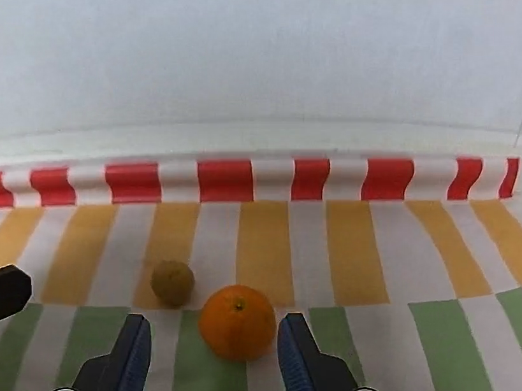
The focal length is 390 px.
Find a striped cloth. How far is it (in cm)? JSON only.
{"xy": [368, 265], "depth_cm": 26.0}
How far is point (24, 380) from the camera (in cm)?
20.0
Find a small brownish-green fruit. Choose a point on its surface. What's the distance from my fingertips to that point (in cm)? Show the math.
Where the fingertips would meet: pixel (217, 327), depth ≈ 12.9 cm
Small brownish-green fruit: pixel (172, 283), depth ≈ 23.5 cm
Forward = object depth − fingertip depth = 23.5 − 12.9 = 10.6 cm
Right of the fingertips ≈ -2.7 cm
Down from the fingertips ≈ 0.2 cm
Distance = √(forward² + right² + down²) = √(10.6² + (-2.7)² + 0.2²) = 10.9 cm
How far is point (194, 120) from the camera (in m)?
0.308
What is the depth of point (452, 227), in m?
0.284
